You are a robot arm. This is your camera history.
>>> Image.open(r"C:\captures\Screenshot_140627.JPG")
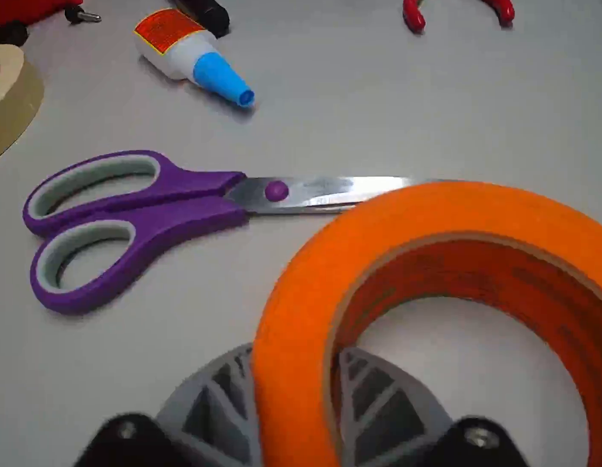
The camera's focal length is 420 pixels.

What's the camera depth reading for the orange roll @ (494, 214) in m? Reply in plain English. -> 0.121 m, roughly.
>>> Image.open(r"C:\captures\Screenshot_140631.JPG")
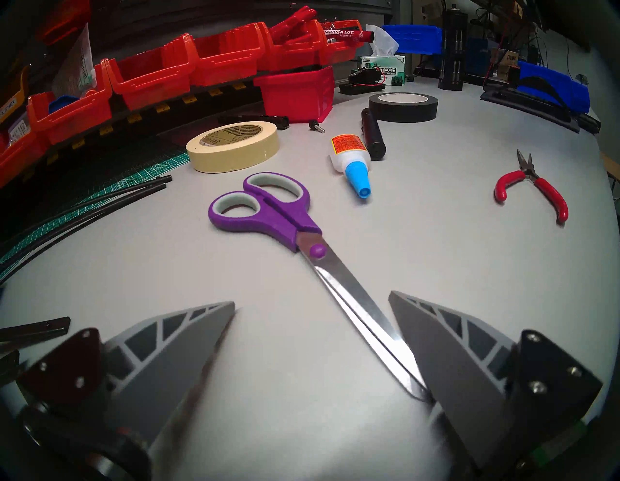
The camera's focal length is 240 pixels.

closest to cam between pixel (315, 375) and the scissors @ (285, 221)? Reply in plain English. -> That would be pixel (315, 375).
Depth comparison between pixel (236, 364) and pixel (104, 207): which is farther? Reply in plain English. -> That's pixel (104, 207).
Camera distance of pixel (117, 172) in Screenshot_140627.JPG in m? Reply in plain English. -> Looks like 0.192 m.
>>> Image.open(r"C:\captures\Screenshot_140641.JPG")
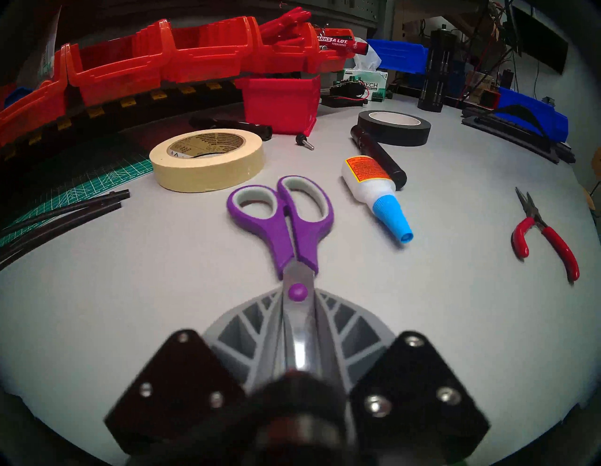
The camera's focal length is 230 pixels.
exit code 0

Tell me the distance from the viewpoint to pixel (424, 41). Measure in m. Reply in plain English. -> It's 0.880 m away.
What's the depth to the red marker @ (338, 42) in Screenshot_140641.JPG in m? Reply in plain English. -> About 0.330 m from the camera.
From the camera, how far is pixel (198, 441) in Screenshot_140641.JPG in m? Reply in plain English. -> Maybe 0.041 m.
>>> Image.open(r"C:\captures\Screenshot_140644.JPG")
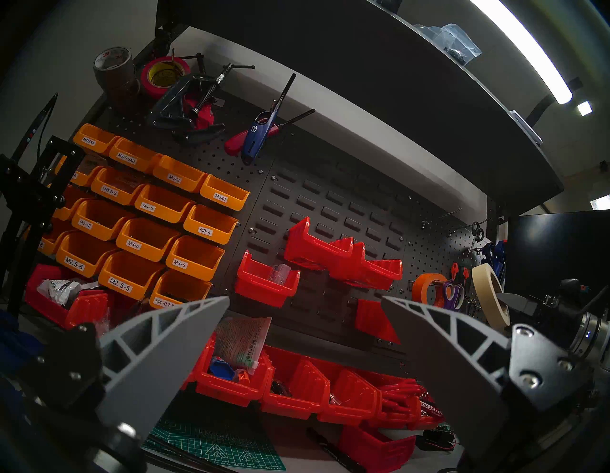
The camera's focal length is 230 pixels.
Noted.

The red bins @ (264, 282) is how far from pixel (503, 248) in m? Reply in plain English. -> Straight line: 0.815 m.
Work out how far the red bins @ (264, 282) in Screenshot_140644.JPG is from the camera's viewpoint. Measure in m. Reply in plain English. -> The camera is 0.380 m from the red bins @ (264, 282) in Screenshot_140644.JPG.
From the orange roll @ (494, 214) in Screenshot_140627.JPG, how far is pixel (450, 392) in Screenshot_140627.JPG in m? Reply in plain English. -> Approximately 0.057 m.
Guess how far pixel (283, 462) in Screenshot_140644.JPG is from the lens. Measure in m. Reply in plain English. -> That's 0.322 m.
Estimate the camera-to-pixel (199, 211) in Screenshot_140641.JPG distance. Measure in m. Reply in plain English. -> Its depth is about 0.179 m.
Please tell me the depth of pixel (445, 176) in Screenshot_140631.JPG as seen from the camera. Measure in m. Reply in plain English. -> Roughly 0.206 m from the viewpoint.
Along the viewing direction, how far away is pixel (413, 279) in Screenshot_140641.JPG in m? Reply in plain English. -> Estimated at 0.130 m.
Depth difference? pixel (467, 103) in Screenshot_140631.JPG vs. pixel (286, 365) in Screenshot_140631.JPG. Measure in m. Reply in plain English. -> Pixel (467, 103) in Screenshot_140631.JPG sits 0.319 m further back.
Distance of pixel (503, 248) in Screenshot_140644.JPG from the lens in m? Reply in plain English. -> 0.704 m or so.
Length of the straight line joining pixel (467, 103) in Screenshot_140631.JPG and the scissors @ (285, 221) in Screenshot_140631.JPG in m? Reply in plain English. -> Roughly 0.502 m.
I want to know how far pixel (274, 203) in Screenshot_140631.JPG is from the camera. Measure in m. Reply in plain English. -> That's 0.175 m.
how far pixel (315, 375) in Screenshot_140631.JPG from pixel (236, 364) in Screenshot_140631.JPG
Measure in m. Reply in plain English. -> Around 0.037 m.
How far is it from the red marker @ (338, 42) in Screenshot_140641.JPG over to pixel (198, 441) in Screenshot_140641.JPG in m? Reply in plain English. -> Approximately 0.467 m.
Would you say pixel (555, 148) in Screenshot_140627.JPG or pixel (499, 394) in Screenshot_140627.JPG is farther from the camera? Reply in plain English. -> pixel (555, 148) in Screenshot_140627.JPG
